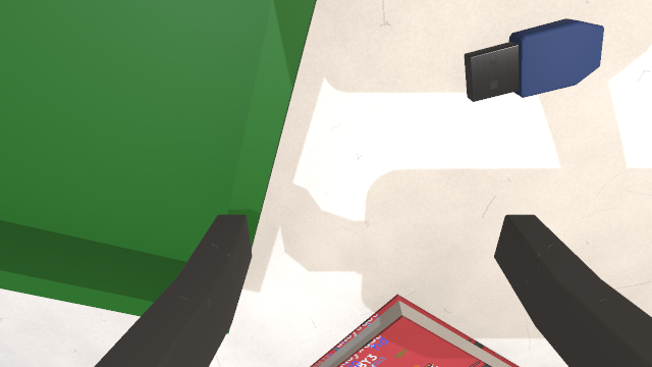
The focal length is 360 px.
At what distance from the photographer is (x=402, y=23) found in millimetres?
92

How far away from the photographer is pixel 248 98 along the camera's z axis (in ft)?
0.323

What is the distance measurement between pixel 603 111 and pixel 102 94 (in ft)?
0.460

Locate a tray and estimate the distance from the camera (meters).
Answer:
[134, 136], 0.104 meters

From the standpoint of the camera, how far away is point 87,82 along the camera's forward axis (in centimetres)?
9.6

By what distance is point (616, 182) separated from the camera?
4.50 inches

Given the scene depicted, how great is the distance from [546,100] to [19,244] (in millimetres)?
165

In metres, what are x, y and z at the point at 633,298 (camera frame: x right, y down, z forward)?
(0.119, 0.044, 0.140)

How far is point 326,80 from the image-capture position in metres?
0.099

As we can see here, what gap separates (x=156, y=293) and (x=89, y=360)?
0.273 ft

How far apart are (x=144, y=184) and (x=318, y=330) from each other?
9.0cm

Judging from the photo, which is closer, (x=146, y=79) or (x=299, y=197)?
(x=146, y=79)

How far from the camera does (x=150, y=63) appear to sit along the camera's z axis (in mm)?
94

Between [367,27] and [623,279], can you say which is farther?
[623,279]

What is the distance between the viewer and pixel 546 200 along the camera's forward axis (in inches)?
4.63

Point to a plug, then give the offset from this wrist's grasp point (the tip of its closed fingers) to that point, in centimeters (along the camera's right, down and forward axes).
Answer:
[535, 60], offset (3.9, -4.4, -0.4)

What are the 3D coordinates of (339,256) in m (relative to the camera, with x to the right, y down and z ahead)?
(0.005, 0.026, 0.130)

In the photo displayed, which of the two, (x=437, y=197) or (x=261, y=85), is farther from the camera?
(x=437, y=197)

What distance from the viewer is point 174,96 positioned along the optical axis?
3.86 inches
